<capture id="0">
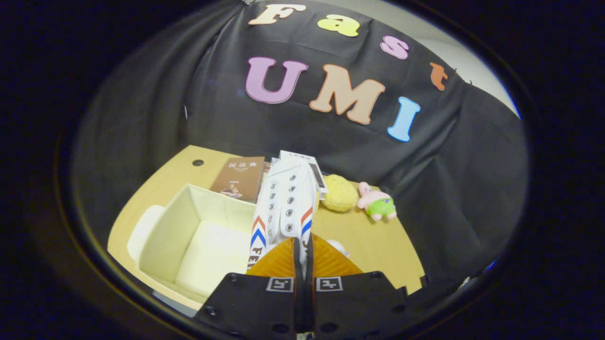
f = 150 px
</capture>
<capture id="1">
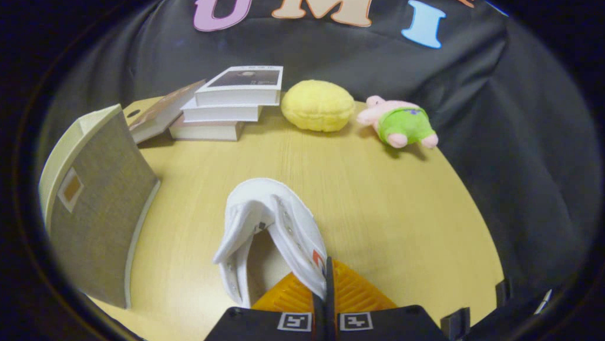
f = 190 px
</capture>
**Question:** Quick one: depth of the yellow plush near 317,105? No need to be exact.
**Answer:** Approximately 36 centimeters

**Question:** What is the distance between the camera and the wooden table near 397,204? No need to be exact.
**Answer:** Approximately 29 centimeters

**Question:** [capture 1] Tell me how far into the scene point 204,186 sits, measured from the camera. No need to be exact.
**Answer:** Approximately 27 centimeters

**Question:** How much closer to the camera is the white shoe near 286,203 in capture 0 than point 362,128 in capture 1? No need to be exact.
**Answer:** 32 centimeters

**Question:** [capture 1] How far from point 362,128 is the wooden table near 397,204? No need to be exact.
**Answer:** Approximately 26 centimeters

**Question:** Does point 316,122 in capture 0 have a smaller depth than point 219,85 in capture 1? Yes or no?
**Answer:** No

